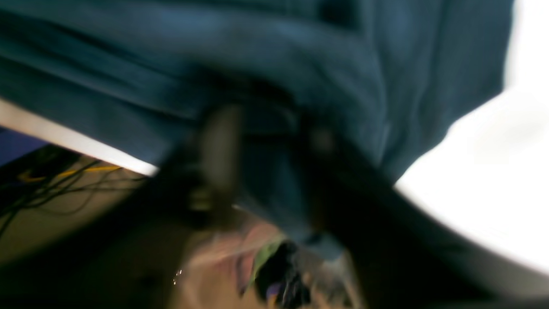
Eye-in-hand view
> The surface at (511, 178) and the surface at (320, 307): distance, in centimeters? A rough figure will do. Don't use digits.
seventy-four centimetres
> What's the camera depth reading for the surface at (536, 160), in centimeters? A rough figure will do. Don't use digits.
fifteen centimetres
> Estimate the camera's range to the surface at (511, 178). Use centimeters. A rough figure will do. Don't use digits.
fifteen centimetres
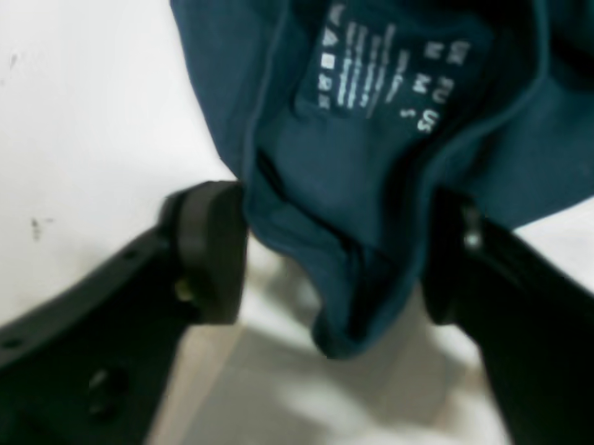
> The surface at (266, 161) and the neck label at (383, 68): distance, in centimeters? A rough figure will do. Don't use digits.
five centimetres
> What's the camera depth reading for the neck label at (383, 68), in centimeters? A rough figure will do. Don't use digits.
eleven centimetres
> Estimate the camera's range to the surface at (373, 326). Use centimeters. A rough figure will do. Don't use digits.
ten centimetres
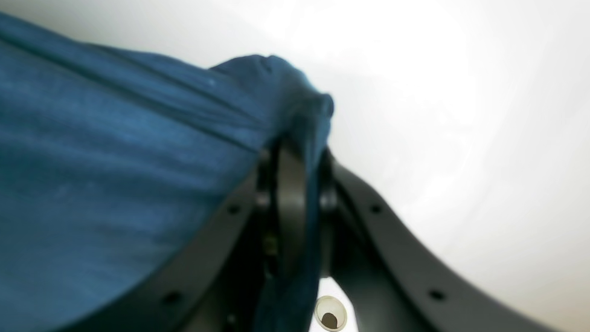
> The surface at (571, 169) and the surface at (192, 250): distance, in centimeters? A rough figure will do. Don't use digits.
sixty-one centimetres
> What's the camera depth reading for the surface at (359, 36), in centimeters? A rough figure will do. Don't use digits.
forty-four centimetres
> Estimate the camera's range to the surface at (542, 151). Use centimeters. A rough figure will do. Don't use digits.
forty-eight centimetres
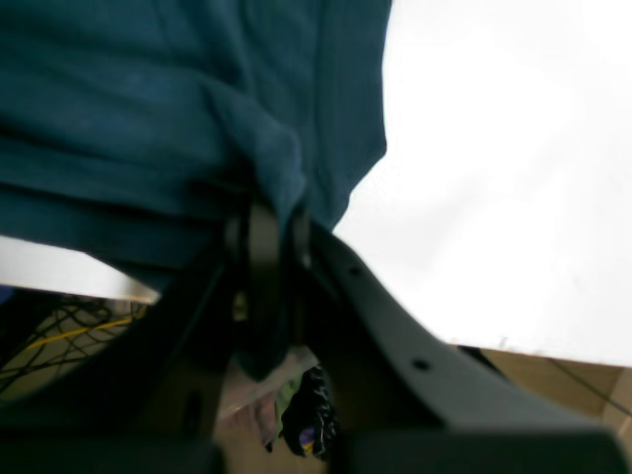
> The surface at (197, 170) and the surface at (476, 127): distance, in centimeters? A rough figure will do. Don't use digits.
twelve centimetres
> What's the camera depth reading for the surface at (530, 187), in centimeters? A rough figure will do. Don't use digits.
eighteen centimetres
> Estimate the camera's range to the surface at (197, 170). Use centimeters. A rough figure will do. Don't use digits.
thirteen centimetres
